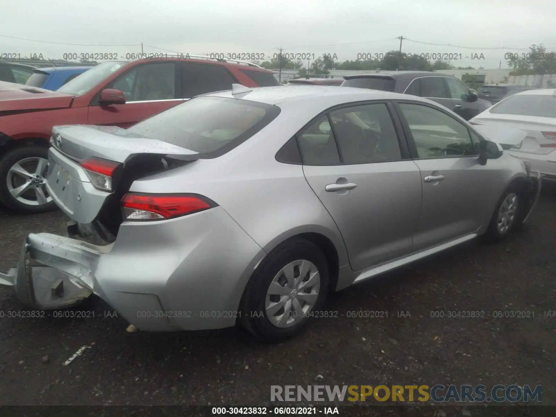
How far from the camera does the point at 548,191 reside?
21.5ft

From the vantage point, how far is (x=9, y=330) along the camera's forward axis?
9.07 ft

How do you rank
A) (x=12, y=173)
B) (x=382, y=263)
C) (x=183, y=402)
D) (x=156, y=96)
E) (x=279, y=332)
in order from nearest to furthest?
(x=183, y=402) → (x=279, y=332) → (x=382, y=263) → (x=12, y=173) → (x=156, y=96)

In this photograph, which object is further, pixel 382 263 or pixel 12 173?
pixel 12 173

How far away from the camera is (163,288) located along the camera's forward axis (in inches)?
85.3

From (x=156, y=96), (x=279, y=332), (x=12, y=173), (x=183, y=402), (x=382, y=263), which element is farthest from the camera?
(x=156, y=96)

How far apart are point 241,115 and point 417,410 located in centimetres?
202

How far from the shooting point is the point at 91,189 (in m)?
2.34

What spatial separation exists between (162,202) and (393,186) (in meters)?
1.67

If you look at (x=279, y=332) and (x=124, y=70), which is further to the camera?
(x=124, y=70)

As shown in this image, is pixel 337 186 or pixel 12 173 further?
pixel 12 173

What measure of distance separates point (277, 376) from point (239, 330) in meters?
0.47

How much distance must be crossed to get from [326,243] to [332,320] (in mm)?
631

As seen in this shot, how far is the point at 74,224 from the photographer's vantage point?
289 centimetres

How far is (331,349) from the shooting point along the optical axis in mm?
2742

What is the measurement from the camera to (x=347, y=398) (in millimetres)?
2369

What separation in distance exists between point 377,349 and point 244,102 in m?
1.87

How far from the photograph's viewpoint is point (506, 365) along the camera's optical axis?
8.68 feet

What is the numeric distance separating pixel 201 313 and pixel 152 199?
2.17 ft

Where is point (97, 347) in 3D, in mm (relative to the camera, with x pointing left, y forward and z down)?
(1102, 2641, 849)

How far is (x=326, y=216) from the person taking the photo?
8.82 feet

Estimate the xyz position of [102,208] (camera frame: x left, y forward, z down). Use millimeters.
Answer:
(923, 2277, 1)

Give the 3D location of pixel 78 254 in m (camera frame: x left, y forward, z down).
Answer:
(1.14, 2.48, 0.26)
